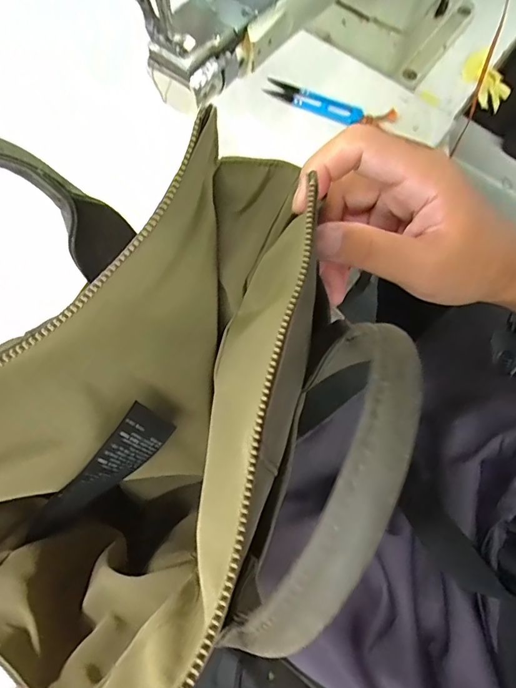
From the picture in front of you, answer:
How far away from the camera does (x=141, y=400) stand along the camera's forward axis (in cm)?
24.9

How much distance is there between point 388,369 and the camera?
11.8 cm

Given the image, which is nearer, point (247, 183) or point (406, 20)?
point (247, 183)

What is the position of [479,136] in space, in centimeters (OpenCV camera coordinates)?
(34.3, -32.2, 68.5)

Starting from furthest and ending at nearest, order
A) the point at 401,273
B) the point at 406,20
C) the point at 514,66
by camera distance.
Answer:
the point at 514,66
the point at 406,20
the point at 401,273

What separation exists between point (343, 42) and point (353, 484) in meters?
0.481

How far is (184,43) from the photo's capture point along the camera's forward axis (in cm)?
27.2

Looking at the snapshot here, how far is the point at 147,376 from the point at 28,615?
12.2 centimetres

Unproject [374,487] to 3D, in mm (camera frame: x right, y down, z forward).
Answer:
(27, 33, 102)

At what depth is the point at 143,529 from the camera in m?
0.278

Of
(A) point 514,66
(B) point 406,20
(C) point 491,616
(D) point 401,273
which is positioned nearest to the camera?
(D) point 401,273

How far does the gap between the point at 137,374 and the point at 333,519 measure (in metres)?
0.169

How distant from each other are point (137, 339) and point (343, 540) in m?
0.169

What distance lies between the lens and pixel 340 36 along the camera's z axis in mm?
439

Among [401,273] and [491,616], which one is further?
[491,616]

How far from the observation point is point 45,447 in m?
0.208

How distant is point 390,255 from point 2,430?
0.199 m

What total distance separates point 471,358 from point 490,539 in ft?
0.840

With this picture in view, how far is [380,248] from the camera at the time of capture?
22.1 cm

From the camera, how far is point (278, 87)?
1.424 ft

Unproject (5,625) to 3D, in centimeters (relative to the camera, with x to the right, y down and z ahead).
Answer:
(-9.2, 10.2, 16.1)

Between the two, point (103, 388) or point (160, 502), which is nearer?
point (103, 388)

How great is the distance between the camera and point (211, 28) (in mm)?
274
